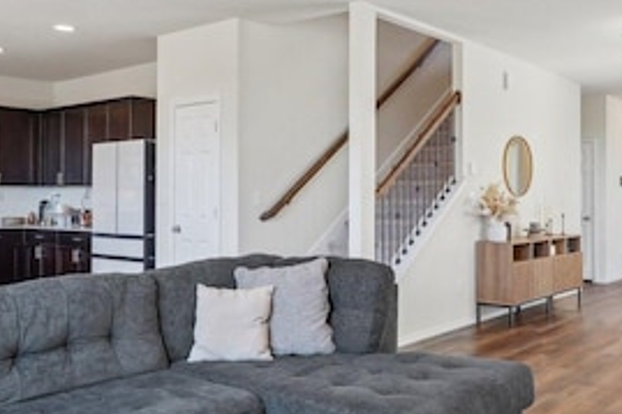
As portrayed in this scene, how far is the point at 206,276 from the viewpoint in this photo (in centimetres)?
356

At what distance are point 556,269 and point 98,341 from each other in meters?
4.94

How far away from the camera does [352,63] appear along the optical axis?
16.4 ft

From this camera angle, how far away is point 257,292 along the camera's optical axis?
3414mm

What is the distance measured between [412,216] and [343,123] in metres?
1.15

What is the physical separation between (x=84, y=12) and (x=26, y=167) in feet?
12.2

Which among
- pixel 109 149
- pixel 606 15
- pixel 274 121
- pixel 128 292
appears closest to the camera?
pixel 128 292

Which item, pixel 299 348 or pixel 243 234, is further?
pixel 243 234

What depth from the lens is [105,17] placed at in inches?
228

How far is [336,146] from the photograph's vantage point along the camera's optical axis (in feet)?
21.2

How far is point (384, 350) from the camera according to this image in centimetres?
340

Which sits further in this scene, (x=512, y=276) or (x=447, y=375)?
(x=512, y=276)

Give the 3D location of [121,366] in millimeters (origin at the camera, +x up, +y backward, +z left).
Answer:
(-697, -3116, 801)

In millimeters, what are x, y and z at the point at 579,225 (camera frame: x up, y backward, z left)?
(-238, -8216, -3469)

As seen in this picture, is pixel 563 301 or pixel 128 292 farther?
pixel 563 301

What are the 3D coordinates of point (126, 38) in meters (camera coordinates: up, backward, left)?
(1.57, -6.58, 1.66)

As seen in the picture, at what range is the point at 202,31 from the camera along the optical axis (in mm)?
6035

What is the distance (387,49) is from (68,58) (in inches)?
134

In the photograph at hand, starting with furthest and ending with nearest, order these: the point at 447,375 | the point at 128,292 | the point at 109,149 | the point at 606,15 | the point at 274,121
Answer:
the point at 109,149, the point at 274,121, the point at 606,15, the point at 128,292, the point at 447,375

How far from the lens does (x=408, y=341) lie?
5.53m

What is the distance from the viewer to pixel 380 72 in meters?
7.53

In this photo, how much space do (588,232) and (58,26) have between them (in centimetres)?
699

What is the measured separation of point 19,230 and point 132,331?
18.9 feet
